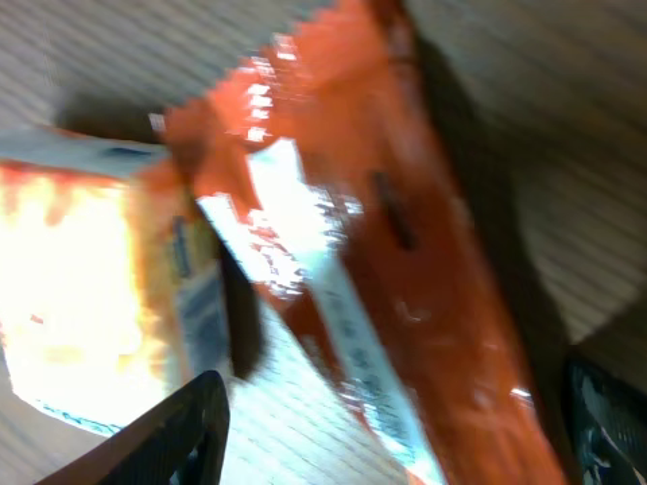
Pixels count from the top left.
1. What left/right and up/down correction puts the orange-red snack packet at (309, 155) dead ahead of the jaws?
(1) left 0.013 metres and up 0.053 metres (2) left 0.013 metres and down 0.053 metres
1
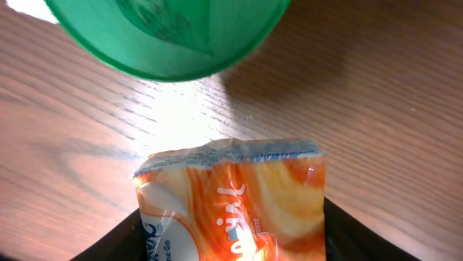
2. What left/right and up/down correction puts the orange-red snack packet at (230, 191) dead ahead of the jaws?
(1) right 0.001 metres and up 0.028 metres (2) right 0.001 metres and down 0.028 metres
1
